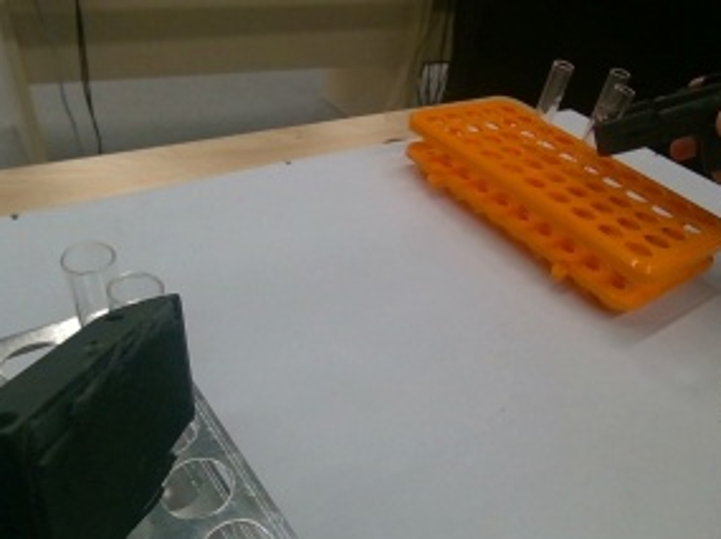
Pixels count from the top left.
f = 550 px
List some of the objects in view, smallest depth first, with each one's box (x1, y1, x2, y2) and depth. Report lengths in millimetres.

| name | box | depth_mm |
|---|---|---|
| glass test tube | [106, 271, 164, 309] | 155 |
| glass test tube | [61, 240, 116, 326] | 162 |
| glass test tube | [536, 58, 574, 121] | 399 |
| glass test tube | [584, 68, 635, 139] | 407 |

